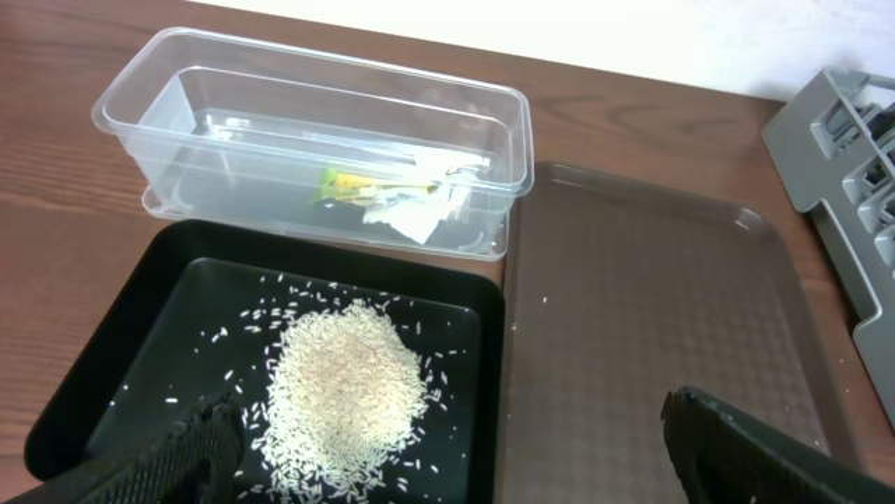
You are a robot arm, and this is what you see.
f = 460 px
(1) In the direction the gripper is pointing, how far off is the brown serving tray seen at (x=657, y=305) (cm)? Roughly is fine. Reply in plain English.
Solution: The approach depth from the fingertips to the brown serving tray seen at (x=657, y=305) is about 29cm.
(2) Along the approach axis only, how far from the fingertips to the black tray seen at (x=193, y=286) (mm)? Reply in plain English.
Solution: In the gripper's forward direction, the gap from the tips to the black tray seen at (x=193, y=286) measures 240mm.
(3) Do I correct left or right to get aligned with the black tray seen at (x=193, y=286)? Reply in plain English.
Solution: In the photo, the black tray seen at (x=193, y=286) is found to the left of the gripper.
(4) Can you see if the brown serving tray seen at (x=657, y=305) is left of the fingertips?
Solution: no
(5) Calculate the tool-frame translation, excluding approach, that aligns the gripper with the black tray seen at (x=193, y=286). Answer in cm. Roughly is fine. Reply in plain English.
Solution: Aligning the claw with the black tray seen at (x=193, y=286) in the gripper's own frame takes 21cm left and 11cm down.
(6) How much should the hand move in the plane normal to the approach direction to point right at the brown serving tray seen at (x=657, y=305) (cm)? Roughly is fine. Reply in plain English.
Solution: The alignment correction needed for the brown serving tray seen at (x=657, y=305) in the tool frame is 19cm right and 16cm down.
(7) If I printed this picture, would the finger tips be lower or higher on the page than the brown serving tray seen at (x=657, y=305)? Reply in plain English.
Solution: The finger tips are lower in the picture.
